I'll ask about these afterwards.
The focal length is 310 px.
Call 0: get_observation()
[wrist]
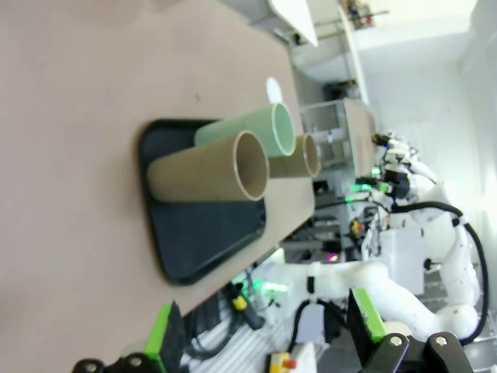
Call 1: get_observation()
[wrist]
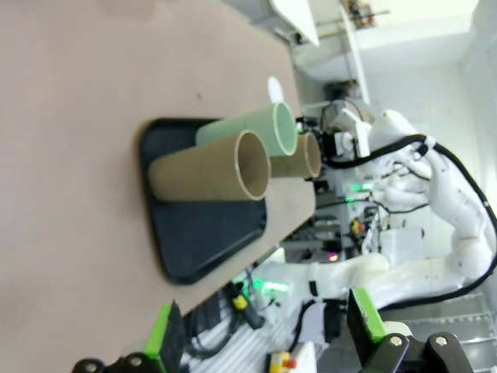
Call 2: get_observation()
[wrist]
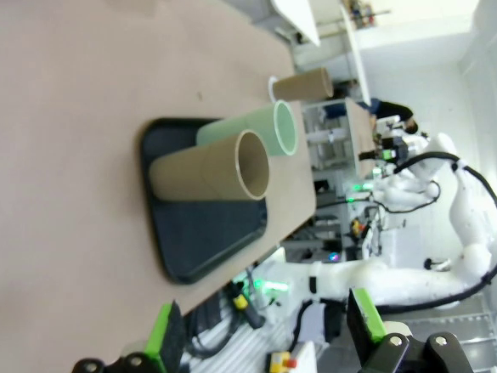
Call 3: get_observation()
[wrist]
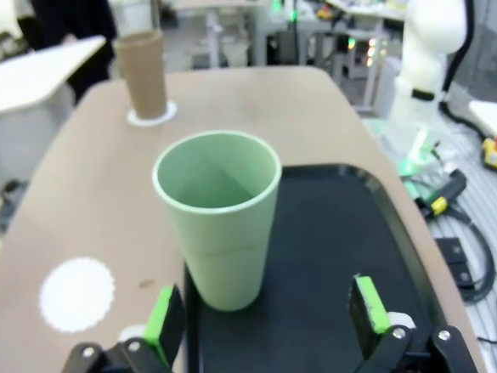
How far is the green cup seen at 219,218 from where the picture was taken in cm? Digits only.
18.0
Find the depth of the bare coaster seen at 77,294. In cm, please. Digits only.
29.6
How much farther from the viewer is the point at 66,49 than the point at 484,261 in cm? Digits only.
58.8
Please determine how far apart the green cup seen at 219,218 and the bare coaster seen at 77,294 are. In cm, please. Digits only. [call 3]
23.4
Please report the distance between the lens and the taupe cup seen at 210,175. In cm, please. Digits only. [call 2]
36.5
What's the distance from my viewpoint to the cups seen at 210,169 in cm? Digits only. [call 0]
36.2
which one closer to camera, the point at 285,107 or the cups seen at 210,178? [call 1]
cups seen at 210,178
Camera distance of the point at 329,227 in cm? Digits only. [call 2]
253.3
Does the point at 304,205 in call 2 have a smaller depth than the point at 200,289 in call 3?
no
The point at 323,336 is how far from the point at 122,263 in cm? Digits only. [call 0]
241.1
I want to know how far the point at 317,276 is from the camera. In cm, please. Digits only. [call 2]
90.8
